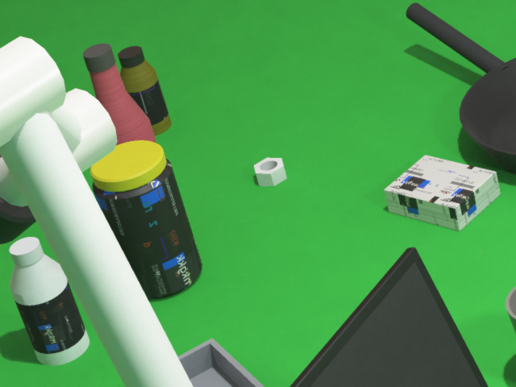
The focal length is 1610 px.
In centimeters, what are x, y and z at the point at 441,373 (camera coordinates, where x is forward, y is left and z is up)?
(128.2, -14.6, -14.3)

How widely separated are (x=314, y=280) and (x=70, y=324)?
0.245 meters

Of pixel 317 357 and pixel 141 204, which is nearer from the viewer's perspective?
pixel 317 357

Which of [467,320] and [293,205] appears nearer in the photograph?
[467,320]

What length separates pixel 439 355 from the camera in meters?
1.283

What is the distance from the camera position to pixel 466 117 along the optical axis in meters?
1.732

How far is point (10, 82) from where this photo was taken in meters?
1.044

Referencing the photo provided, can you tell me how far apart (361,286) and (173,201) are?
0.205m

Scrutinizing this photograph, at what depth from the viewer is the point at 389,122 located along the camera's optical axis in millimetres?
1842

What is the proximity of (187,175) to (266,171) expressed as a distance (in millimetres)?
114

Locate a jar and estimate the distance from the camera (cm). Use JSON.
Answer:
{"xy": [147, 217], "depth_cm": 159.2}

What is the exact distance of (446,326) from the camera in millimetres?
1293

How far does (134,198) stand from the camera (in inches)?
62.18

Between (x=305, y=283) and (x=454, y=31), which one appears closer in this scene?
(x=305, y=283)

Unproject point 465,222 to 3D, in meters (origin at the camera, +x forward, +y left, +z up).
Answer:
(1.624, -0.209, -0.030)

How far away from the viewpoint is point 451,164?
167.6 centimetres

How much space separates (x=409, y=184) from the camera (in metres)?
1.663

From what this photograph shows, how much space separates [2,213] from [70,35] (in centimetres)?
108.6
